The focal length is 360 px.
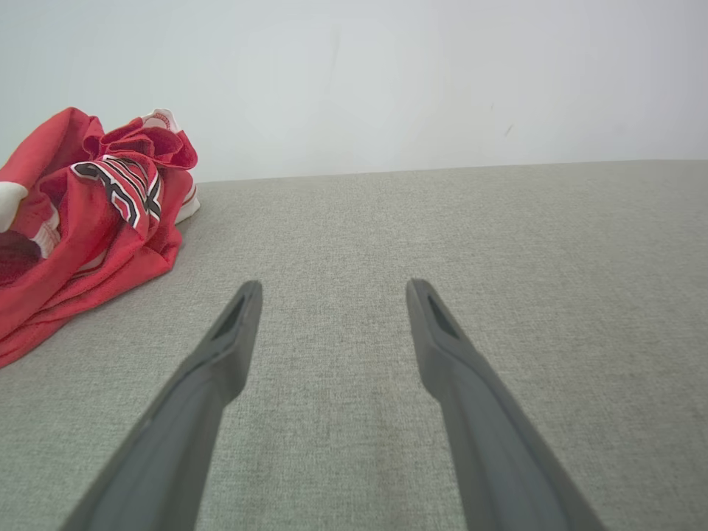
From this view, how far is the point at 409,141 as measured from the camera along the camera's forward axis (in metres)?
0.623

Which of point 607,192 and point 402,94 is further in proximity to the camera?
point 402,94

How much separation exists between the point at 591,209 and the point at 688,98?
1.556 ft

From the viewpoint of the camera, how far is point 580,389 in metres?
0.190

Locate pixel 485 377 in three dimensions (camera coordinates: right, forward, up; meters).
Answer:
(0.027, 0.075, -0.023)

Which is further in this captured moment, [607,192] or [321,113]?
[321,113]

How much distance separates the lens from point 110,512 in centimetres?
4.9

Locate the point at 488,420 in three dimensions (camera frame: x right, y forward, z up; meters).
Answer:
(0.025, 0.068, -0.029)

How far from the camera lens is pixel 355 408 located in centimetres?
18.7

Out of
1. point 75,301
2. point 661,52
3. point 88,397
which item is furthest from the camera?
point 661,52

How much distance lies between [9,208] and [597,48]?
0.735 metres

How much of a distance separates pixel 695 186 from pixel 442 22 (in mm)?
385

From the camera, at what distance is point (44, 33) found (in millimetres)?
516

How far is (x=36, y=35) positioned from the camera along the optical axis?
1.694 feet

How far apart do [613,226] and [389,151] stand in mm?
394

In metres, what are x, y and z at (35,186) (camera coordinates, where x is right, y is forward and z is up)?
(-0.208, 0.218, 0.052)

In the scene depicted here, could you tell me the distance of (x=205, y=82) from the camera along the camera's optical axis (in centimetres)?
56.6

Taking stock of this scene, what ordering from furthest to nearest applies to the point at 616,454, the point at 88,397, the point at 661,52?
the point at 661,52 > the point at 88,397 > the point at 616,454

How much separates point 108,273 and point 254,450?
17.1 centimetres

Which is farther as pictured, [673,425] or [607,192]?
[607,192]

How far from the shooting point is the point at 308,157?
0.631 meters

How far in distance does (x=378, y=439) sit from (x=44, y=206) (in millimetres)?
255

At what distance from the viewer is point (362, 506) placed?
6.04 inches
